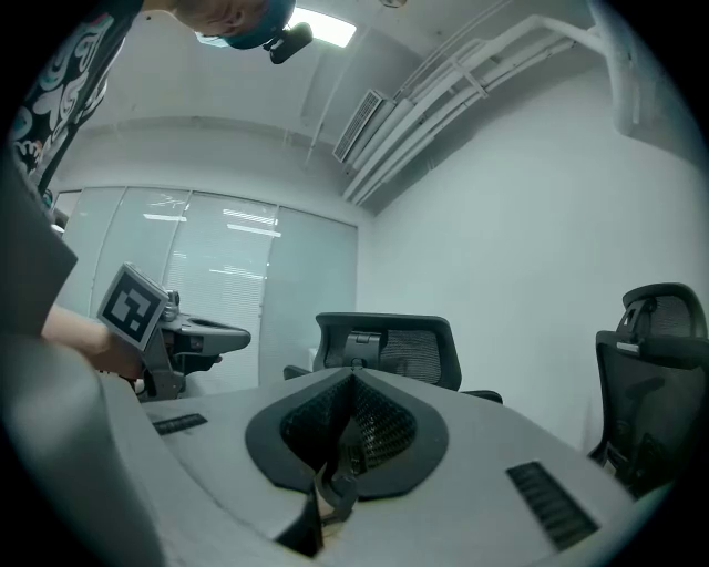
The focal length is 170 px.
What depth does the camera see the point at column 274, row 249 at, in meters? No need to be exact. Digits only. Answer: 1.68
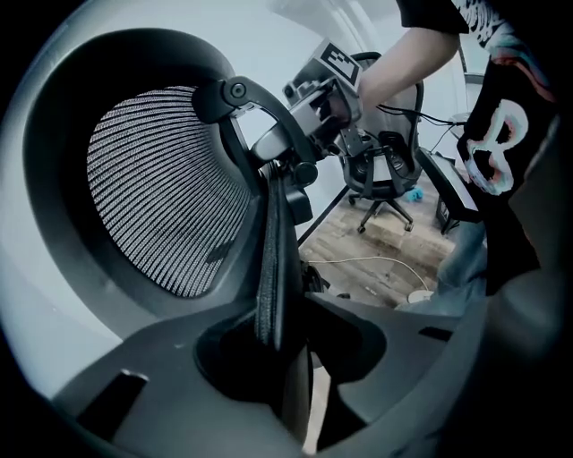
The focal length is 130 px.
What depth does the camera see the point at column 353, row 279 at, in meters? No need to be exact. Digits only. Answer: 0.85
